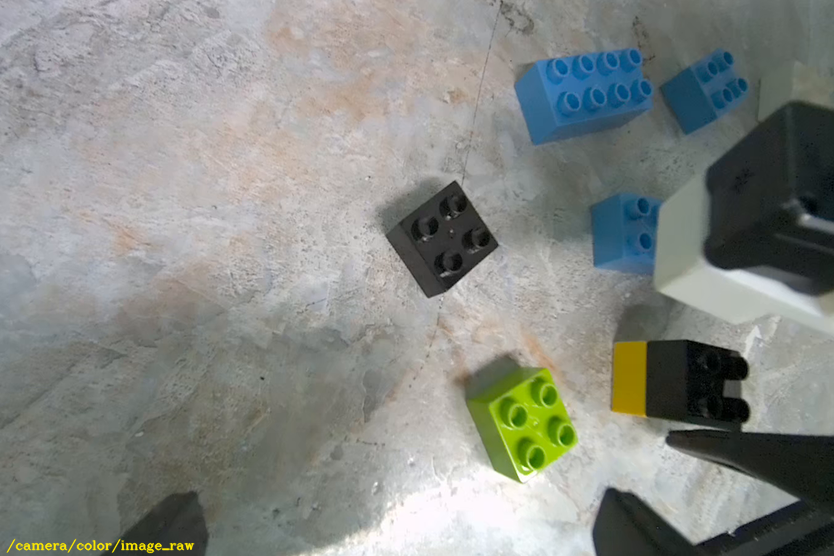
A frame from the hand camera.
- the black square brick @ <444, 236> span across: 3.6 centimeters.
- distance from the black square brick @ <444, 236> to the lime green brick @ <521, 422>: 7.3 centimeters.
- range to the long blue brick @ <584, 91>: 20.1 centimeters.
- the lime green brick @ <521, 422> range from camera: 16.0 centimeters.
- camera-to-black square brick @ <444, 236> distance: 16.6 centimeters.
